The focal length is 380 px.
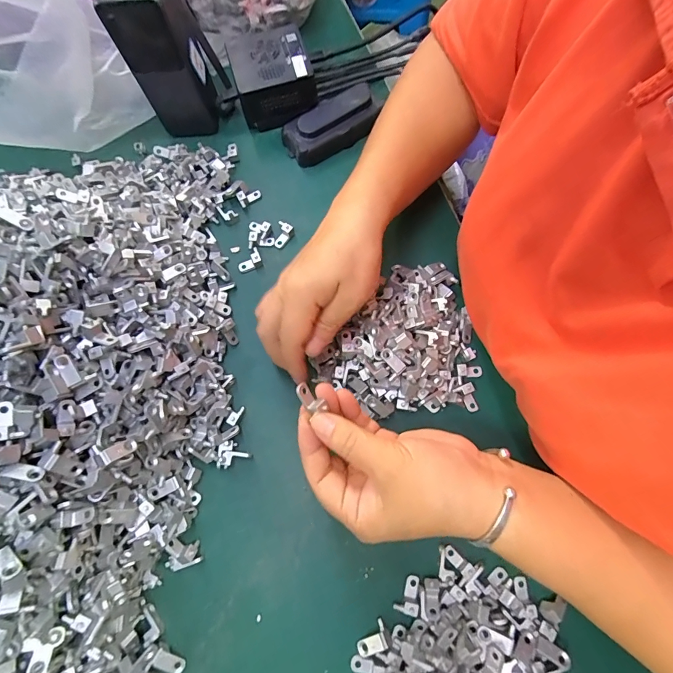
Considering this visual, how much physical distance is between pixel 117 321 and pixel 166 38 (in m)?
0.238

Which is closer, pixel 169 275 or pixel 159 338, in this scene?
pixel 159 338

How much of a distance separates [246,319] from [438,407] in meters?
0.185

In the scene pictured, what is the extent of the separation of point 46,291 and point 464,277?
30.7cm

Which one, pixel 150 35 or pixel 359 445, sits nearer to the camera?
pixel 359 445

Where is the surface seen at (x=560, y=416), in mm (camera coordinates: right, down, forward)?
(130, 47, 219)

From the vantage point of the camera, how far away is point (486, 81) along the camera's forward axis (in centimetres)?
26.3

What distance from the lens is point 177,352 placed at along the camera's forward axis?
12.03 inches

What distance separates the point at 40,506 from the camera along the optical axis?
0.227 metres

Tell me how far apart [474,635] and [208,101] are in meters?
0.517

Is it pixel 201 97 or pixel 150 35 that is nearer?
pixel 150 35

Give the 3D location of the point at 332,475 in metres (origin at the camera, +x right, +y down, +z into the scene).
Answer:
(-0.002, 0.085, 0.231)

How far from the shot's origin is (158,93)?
36.3 centimetres

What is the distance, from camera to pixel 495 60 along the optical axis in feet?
0.814

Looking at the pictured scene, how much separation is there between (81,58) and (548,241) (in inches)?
17.53

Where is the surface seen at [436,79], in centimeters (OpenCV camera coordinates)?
(7.6, -19.5, 28.6)

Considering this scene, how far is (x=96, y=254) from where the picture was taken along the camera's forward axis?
0.282m

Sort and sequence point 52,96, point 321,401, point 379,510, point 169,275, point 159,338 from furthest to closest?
point 52,96 → point 169,275 → point 159,338 → point 321,401 → point 379,510

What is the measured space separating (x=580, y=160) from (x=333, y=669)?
355 millimetres

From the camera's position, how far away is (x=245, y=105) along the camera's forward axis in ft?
1.232

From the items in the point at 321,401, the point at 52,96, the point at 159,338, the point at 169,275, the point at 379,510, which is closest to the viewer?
the point at 379,510

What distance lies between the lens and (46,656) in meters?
0.226

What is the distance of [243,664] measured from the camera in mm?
270
